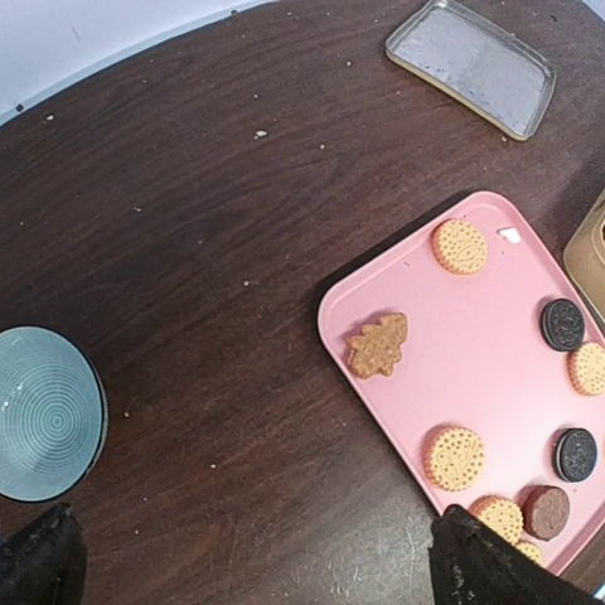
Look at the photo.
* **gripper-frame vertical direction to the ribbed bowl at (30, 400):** down
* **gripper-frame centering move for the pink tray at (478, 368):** right by 17.1 centimetres and down by 7.2 centimetres
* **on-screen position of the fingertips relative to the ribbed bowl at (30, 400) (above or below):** below
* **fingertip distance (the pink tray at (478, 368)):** 26.7 centimetres
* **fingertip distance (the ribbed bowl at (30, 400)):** 23.6 centimetres
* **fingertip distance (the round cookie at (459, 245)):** 29.4 centimetres
